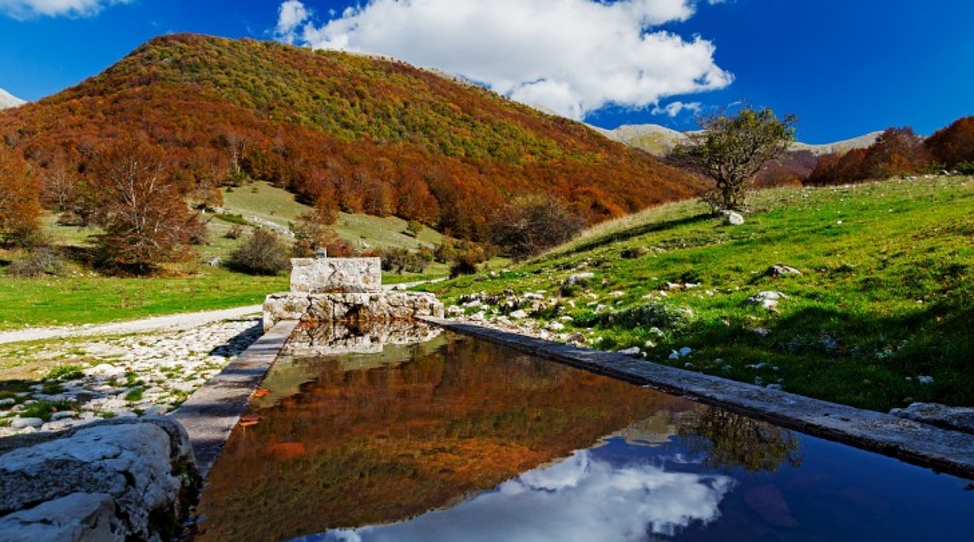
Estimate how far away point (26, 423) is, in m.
4.457
